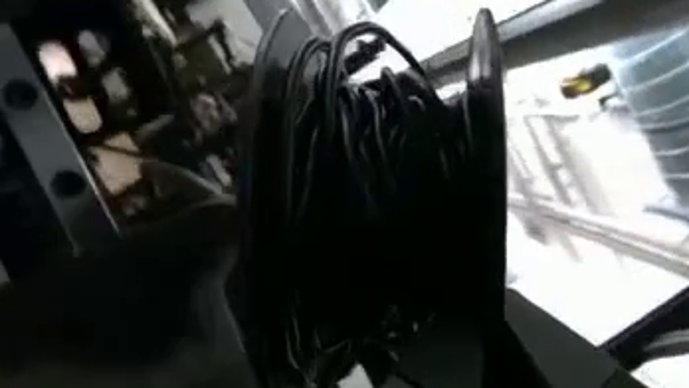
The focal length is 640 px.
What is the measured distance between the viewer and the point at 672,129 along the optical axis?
2448 mm

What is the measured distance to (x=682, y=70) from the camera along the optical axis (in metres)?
2.310

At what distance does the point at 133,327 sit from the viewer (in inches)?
5.18

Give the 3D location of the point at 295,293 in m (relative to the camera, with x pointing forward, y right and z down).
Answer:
(0.109, -0.008, 0.017)

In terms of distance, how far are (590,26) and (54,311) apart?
82.65 inches

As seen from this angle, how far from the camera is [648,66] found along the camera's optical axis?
2.376m

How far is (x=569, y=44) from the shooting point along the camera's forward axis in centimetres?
221.6

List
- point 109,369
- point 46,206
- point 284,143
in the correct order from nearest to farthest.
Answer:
point 284,143
point 109,369
point 46,206

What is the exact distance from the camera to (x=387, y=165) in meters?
0.109

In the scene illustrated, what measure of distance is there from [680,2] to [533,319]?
1682 millimetres

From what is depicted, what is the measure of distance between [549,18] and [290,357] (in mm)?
2321

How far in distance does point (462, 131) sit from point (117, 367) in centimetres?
8.0

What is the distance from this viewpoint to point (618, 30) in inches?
73.25

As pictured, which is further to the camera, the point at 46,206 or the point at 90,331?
the point at 46,206

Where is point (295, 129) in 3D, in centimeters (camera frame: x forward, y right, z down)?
(10.8, -0.8, -1.1)

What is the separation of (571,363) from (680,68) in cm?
260.8

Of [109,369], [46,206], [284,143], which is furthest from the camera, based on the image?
[46,206]

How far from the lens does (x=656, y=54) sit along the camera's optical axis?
2.336 metres

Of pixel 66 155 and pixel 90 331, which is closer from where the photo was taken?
pixel 90 331

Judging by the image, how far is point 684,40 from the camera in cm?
227.5

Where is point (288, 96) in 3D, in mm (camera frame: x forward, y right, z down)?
(109, -9, -16)

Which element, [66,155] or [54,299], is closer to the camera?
[54,299]
